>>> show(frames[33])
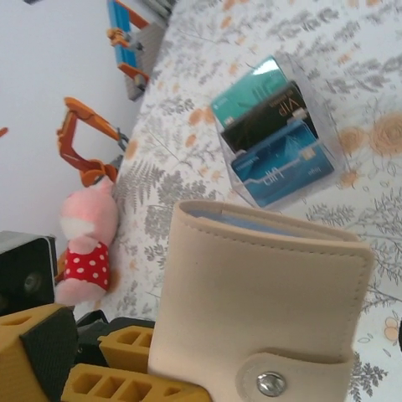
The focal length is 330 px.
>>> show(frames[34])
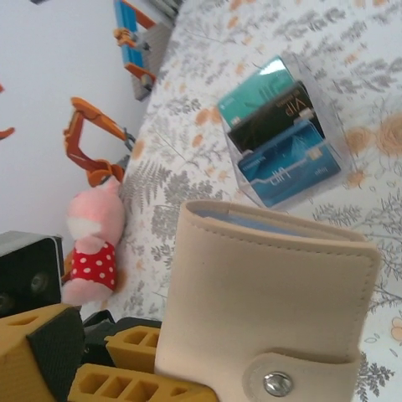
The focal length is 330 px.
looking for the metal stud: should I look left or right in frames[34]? right
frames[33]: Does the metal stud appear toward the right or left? right
